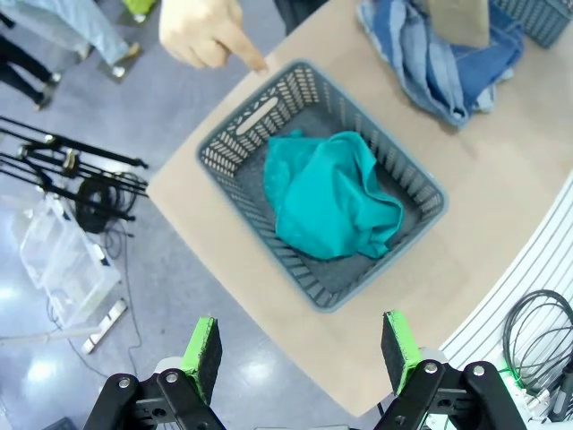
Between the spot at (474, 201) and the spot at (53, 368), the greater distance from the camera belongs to the spot at (53, 368).
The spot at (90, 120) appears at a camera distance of 1.86 m.
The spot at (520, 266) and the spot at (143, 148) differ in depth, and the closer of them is the spot at (520, 266).
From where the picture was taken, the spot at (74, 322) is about 1.57 m away.
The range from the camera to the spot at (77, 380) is 1.66 m.
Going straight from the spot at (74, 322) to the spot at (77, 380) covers 0.50 m.
